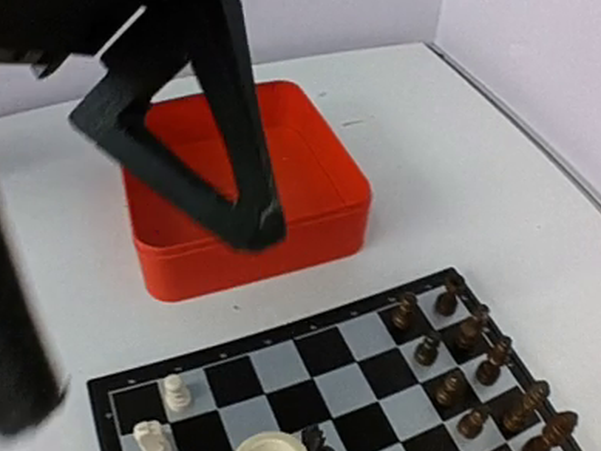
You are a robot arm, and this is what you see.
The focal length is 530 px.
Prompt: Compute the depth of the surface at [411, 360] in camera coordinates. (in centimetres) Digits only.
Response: 34.8

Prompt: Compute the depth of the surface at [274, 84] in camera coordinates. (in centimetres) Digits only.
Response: 50.6

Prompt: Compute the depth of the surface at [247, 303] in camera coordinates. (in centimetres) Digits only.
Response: 39.5

